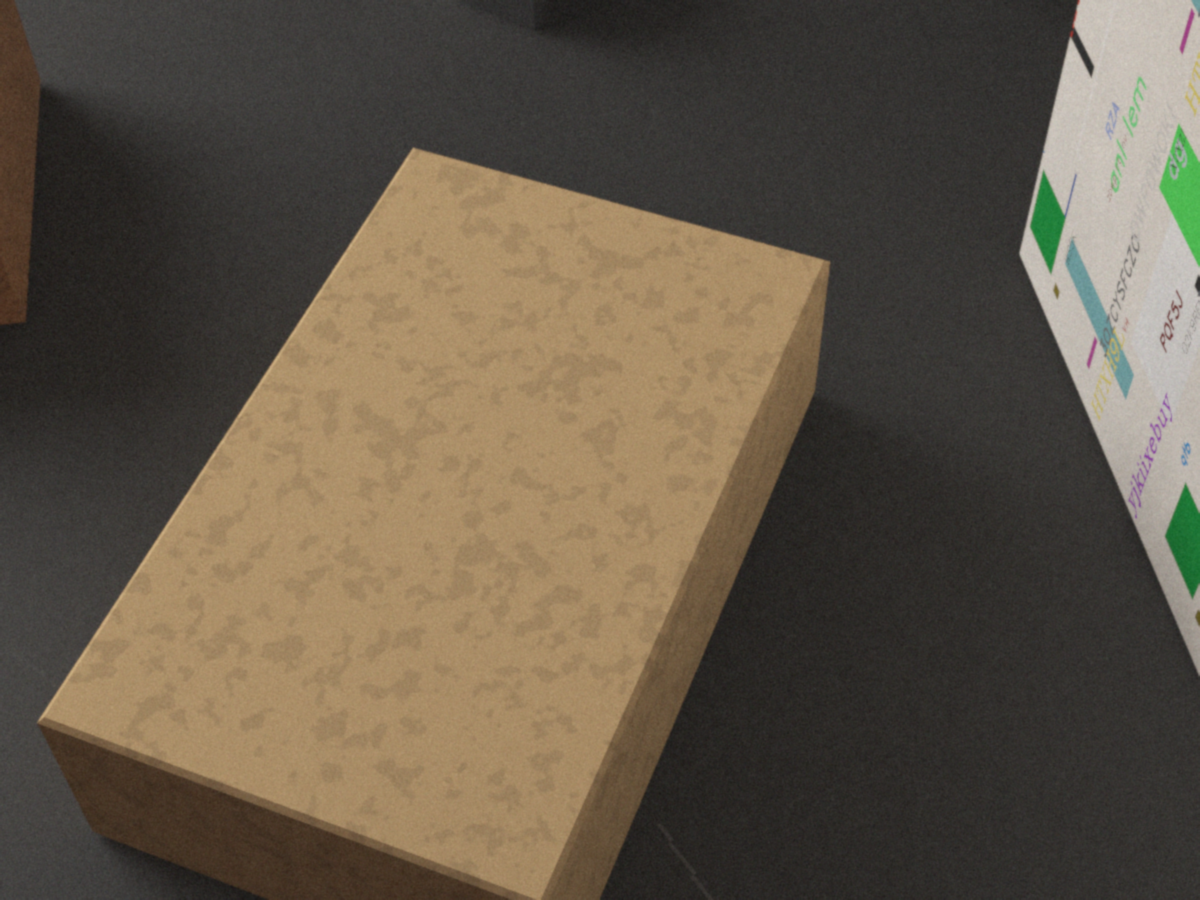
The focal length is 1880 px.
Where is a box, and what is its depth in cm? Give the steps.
Location: (451, 553)
Edges: (219, 444), (704, 649)
Size in pixels = sqrt((704 - 219)**2 + (649 - 444)**2) = 527 px
True size ~ 7.7 cm
Distance = focal length * true size / size in pixels = 1880 * 7.7 / 527 = 27.5 cm
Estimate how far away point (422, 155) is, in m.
0.31
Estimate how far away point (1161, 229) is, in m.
0.27
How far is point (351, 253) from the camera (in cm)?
29.3
